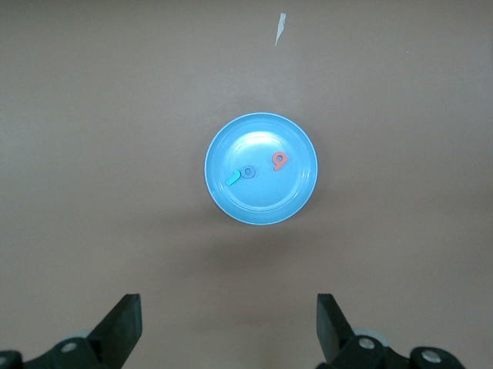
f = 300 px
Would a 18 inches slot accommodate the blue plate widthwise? Yes
